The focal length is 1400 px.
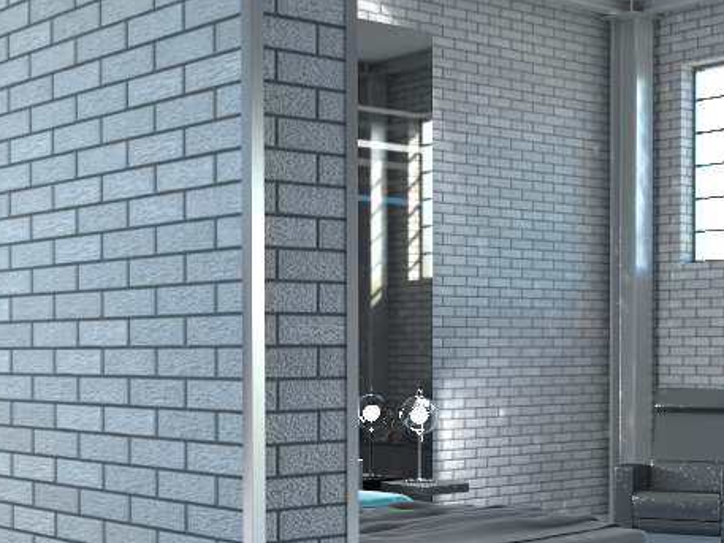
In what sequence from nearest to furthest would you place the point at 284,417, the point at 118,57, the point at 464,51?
the point at 284,417 < the point at 118,57 < the point at 464,51

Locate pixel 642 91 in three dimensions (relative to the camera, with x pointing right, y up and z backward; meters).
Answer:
(2.10, 1.35, -10.99)

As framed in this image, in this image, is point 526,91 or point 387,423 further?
point 526,91

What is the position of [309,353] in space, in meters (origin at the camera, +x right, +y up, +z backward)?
(-0.12, -0.18, -3.13)

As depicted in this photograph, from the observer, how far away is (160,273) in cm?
328

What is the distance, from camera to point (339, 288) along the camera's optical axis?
3.20 metres

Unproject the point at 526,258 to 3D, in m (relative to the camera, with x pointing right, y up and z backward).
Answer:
(1.20, 0.08, -10.51)

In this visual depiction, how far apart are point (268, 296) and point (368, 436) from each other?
6199 mm

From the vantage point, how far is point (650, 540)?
10033 millimetres

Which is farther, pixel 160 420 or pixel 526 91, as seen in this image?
pixel 526 91

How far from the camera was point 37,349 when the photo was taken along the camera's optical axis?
3701 millimetres

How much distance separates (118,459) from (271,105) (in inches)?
38.0

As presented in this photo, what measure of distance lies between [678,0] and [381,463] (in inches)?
166

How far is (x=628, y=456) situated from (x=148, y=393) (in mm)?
8126

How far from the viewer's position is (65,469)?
358 cm

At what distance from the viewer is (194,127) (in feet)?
10.5

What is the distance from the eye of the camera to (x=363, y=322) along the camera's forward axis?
9.17 meters

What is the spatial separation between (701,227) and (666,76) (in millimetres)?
1176

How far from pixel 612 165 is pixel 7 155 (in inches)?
307

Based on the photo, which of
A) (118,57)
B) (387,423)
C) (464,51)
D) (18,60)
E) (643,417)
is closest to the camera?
(118,57)

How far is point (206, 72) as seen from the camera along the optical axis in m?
3.17

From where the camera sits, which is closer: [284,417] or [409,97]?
[284,417]

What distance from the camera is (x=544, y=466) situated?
10.6 meters
